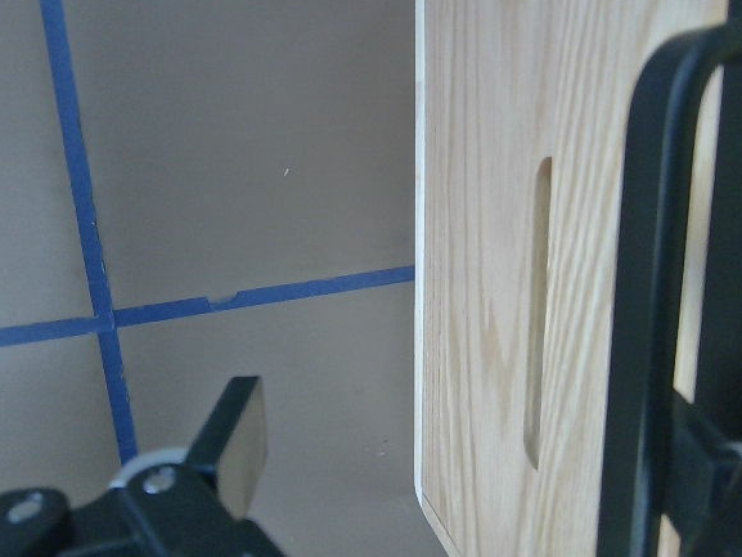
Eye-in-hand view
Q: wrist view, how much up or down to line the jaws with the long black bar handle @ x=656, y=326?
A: The up/down move of the end effector in its own frame that lines it up with the long black bar handle @ x=656, y=326 is 1.2 inches up.
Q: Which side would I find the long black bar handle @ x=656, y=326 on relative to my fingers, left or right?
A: Measured against the claw, the long black bar handle @ x=656, y=326 lies right.
